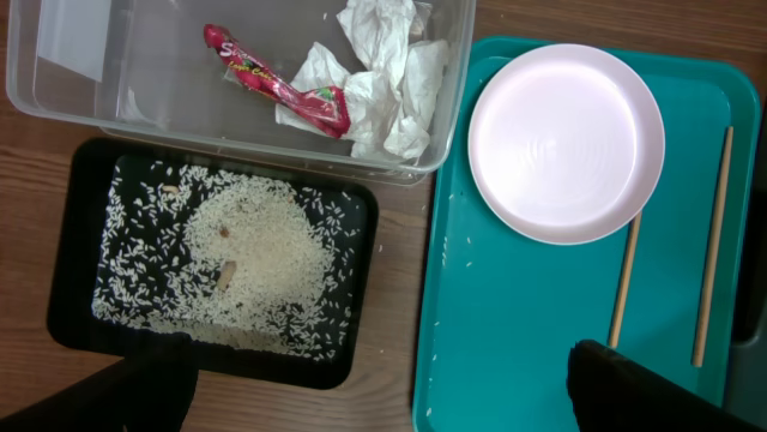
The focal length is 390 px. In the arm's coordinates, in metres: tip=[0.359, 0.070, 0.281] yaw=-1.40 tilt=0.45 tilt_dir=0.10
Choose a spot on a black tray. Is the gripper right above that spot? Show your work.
Black tray: pixel (80, 331)
Spot straight below the gripper: (373, 250)
Gap right in the picture ≈ -0.280 m
Gap up in the picture ≈ -0.082 m
Picture right, in the arm's axes = (cos(yaw), sin(yaw)) = (cos(-1.40), sin(-1.40)) = (0.170, -0.985)
Picture up, in the arm's axes = (-sin(yaw), cos(yaw)) = (0.985, 0.170)
Move = gap right · picture right + gap up · picture up = -0.280 · (0.170, -0.985) + (-0.082) · (0.985, 0.170) = (-0.128, 0.262) m
Target = tip + move = (0.359, 0.070) + (-0.128, 0.262) = (0.231, 0.332) m
Distance to move = √((-0.128)² + 0.262²) = 0.292 m
Lined up (within 0.02 m)? 0.292 ≥ 0.02, so no
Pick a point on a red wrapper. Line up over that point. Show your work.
Red wrapper: pixel (318, 103)
Spot straight below the gripper: (373, 250)
Gap right in the picture ≈ -0.050 m
Gap up in the picture ≈ 0.131 m
Picture right, in the arm's axes = (cos(yaw), sin(yaw)) = (cos(-1.40), sin(-1.40)) = (0.170, -0.985)
Picture up, in the arm's axes = (-sin(yaw), cos(yaw)) = (0.985, 0.170)
Move = gap right · picture right + gap up · picture up = -0.050 · (0.170, -0.985) + 0.131 · (0.985, 0.170) = (0.121, 0.072) m
Target = tip + move = (0.359, 0.070) + (0.121, 0.072) = (0.480, 0.142) m
Distance to move = √(0.121² + 0.072²) = 0.141 m
Lined up already (within 0.02 m)? 0.141 ≥ 0.02, so no
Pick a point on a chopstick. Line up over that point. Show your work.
Chopstick: pixel (714, 235)
Spot straight below the gripper: (373, 250)
Gap right in the picture ≈ 0.342 m
Gap up in the picture ≈ 0.018 m
Picture right, in the arm's axes = (cos(yaw), sin(yaw)) = (cos(-1.40), sin(-1.40)) = (0.170, -0.985)
Picture up, in the arm's axes = (-sin(yaw), cos(yaw)) = (0.985, 0.170)
Move = gap right · picture right + gap up · picture up = 0.342 · (0.170, -0.985) + 0.018 · (0.985, 0.170) = (0.076, -0.334) m
Target = tip + move = (0.359, 0.070) + (0.076, -0.334) = (0.435, -0.264) m
Distance to move = √(0.076² + (-0.334)²) = 0.343 m
Lined up already (within 0.02 m)? 0.343 ≥ 0.02, so no
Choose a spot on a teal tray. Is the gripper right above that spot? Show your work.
Teal tray: pixel (512, 306)
Spot straight below the gripper: (373, 250)
Gap right in the picture ≈ 0.139 m
Gap up in the picture ≈ -0.054 m
Picture right, in the arm's axes = (cos(yaw), sin(yaw)) = (cos(-1.40), sin(-1.40)) = (0.170, -0.985)
Picture up, in the arm's axes = (-sin(yaw), cos(yaw)) = (0.985, 0.170)
Move = gap right · picture right + gap up · picture up = 0.139 · (0.170, -0.985) + (-0.054) · (0.985, 0.170) = (-0.030, -0.146) m
Target = tip + move = (0.359, 0.070) + (-0.030, -0.146) = (0.329, -0.076) m
Distance to move = √((-0.030)² + (-0.146)²) = 0.149 m
Lined up (within 0.02 m)? 0.149 ≥ 0.02, so no
